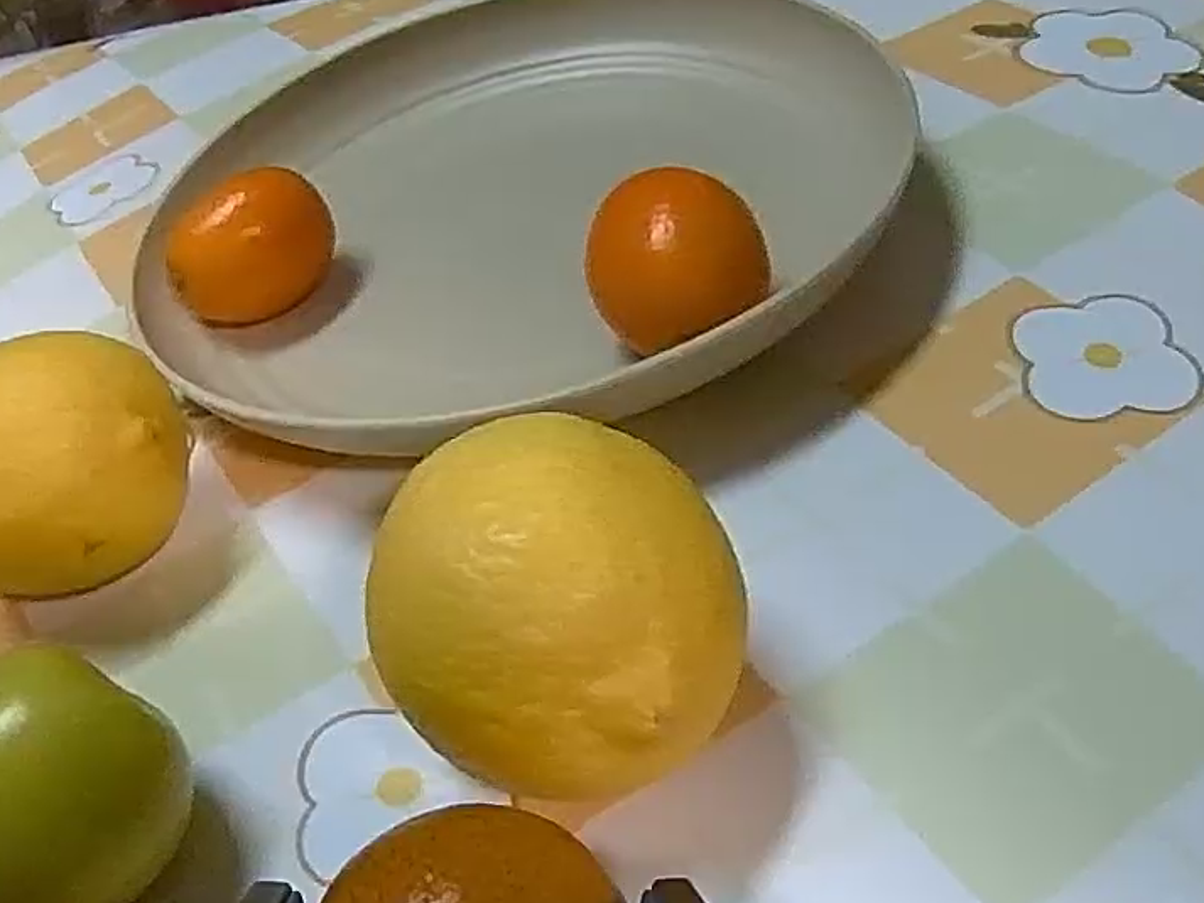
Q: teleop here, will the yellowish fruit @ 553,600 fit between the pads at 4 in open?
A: Yes
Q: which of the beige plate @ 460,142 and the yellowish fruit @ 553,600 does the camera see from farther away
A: The beige plate.
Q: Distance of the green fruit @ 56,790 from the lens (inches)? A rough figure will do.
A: It's 7 in away.
